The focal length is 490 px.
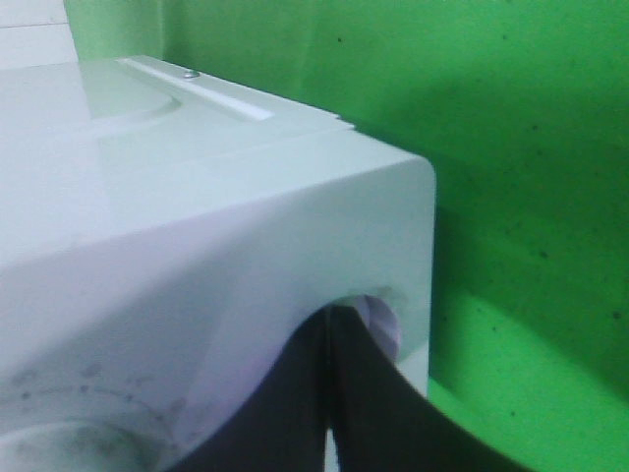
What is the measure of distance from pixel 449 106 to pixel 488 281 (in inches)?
1.72

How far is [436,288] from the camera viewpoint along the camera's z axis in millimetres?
136

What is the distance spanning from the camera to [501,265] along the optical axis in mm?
115

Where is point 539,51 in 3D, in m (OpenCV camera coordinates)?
(0.044, -0.033, 0.097)

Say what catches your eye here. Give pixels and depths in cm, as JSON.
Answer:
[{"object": "small round button", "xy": [381, 320], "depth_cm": 12.3}]

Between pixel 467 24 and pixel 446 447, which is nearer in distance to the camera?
pixel 446 447

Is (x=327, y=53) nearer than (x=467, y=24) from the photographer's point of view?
No

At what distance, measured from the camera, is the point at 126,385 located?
9.1 centimetres

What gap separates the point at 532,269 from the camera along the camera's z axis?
4.27 inches

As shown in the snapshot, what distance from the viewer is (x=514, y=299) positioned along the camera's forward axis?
11.4 centimetres

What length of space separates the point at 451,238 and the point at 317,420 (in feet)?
0.228

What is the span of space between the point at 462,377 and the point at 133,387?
3.42 inches

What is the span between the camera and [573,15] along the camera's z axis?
90 mm

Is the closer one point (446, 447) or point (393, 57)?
point (446, 447)

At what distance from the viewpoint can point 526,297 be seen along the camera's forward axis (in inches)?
4.39

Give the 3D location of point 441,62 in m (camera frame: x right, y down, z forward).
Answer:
(0.030, -0.037, 0.118)

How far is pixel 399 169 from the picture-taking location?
0.112 meters
